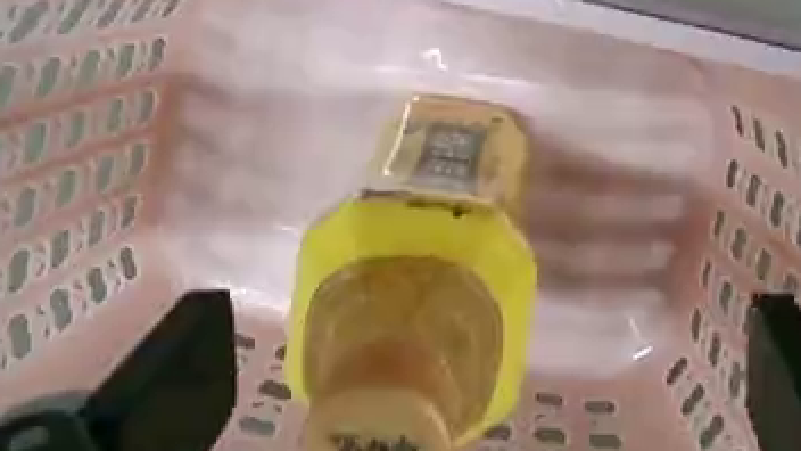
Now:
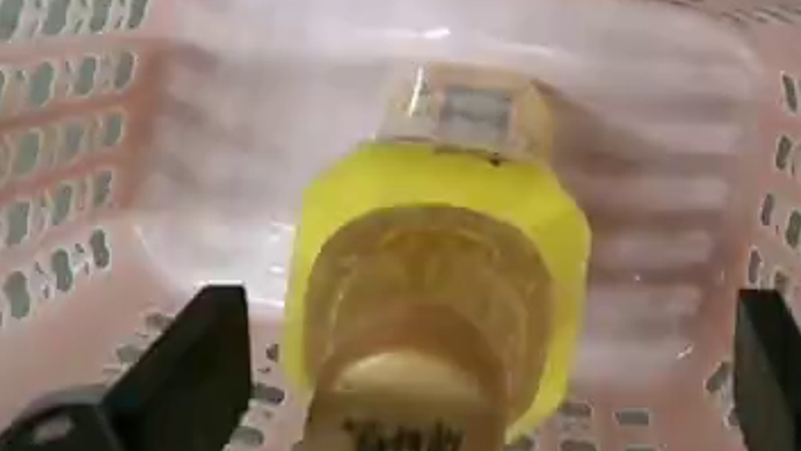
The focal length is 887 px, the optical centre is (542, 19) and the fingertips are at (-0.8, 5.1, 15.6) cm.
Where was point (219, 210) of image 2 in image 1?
[232, 225]
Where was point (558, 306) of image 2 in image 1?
[507, 335]
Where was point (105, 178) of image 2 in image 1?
[132, 202]
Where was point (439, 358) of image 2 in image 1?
[405, 385]
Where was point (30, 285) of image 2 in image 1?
[71, 300]
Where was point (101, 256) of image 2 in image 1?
[129, 269]
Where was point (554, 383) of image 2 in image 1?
[506, 396]
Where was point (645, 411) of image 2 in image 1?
[611, 401]
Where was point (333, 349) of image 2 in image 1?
[324, 373]
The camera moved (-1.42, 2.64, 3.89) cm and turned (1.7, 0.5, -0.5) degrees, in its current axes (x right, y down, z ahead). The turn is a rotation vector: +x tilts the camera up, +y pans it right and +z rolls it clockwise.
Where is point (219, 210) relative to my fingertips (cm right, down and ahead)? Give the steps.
Match in image 1: (232, 225)
Lens distortion: small
With the camera's turn undone = (232, 225) rotated by (-1.7, -0.5, 0.5) degrees = (219, 251)
Disparity in y = 251 − 210 = 41 px
Pixels from centre = 251 − 19 = 232 px
Depth = (focal length × move down − pixels from centre × move ahead) / disparity = (887 × 2.64 − 232 × 3.89) / 41 = (2341.68 − 902.48) / 41 = 1439.2 / 41 = 35.1 cm
Right of the camera = (x − centre x) × depth / focal length = (219 − 542) × 35.1 / 887 = -12.8 cm
Down from the camera = (y − centre y) × depth / focal length = (210 − 19) × 35.1 / 887 = 7.6 cm
From the fingertips = (right, down, depth) − fingertips = (-12.8, 7.6, 35.1) − (-0.8, 5.1, 15.6) = (-12.0, 2.5, 19.5) cm
Between the fingers? no
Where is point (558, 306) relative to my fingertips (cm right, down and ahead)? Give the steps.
Match in image 1: (507, 335)
Lens distortion: small
With the camera's turn undone = (507, 335) rotated by (-1.7, -0.5, 0.5) degrees = (496, 365)
Disparity in x = 496 − 558 = -62 px
Pixels from centre = 496 − 542 = -46 px
Depth = (focal length × move right − pixels from centre × move ahead) / disparity = (887 × (-1.42) − (-46) × 3.89) / (-62) = (-1259.54 − (-178.94)) / (-62) = -1080.6 / (-62) = 17.4 cm
Right of the camera = (x − centre x) × depth / focal length = (558 − 542) × 17.4 / 887 = 0.3 cm
Down from the camera = (y − centre y) × depth / focal length = (306 − 19) × 17.4 / 887 = 5.6 cm
From the fingertips = (right, down, depth) − fingertips = (0.3, 5.6, 17.4) − (-0.8, 5.1, 15.6) = (1.1, 0.5, 1.8) cm
Between the fingers? no
